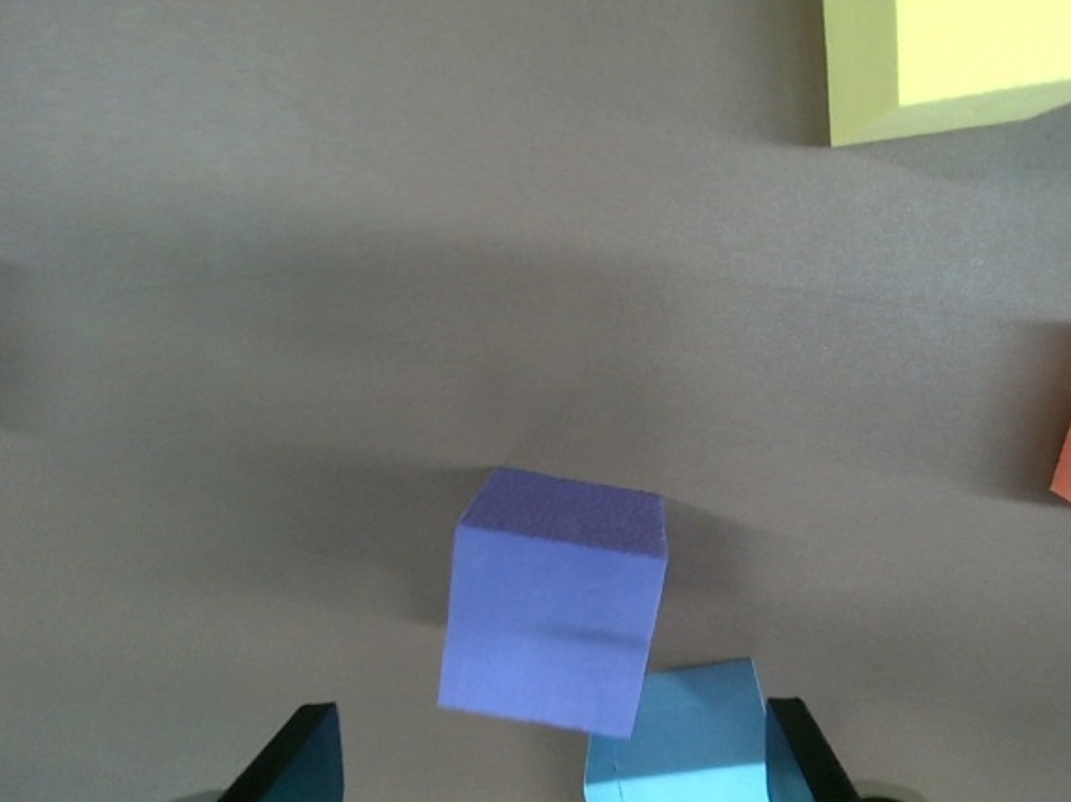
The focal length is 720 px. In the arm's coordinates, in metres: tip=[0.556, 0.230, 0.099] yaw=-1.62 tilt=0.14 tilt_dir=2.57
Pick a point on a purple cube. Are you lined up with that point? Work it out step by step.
Purple cube: at (556, 603)
Spot straight below the gripper: (573, 622)
Gap right in the picture ≈ -0.005 m
Gap up in the picture ≈ 0.006 m
Picture right, in the arm's axes = (cos(yaw), sin(yaw)) = (cos(-1.62), sin(-1.62)) = (-0.049, -0.999)
Picture up, in the arm's axes = (-sin(yaw), cos(yaw)) = (0.999, -0.049)
Move = gap right × picture right + gap up × picture up = -0.005 × (-0.049, -0.999) + 0.006 × (0.999, -0.049) = (0.006, 0.005) m
New position = tip + move = (0.556, 0.230) + (0.006, 0.005) = (0.562, 0.235) m
Distance to move = √(0.006² + 0.005²) = 0.008 m
Lined up (within 0.02 m)? 0.008 < 0.02, so yes
